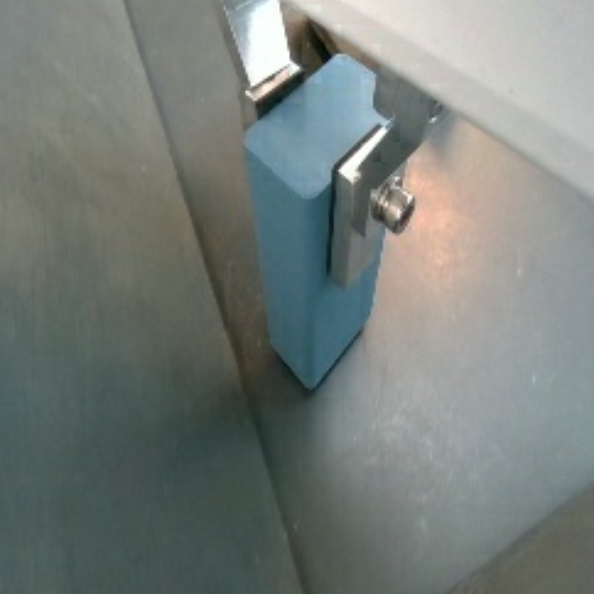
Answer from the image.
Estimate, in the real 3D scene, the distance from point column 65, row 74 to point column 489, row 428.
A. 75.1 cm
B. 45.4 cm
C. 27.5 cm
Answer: C
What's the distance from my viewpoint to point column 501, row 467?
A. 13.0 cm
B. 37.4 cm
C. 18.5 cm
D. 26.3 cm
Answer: C
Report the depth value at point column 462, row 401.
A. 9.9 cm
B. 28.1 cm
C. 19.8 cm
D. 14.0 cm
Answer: C
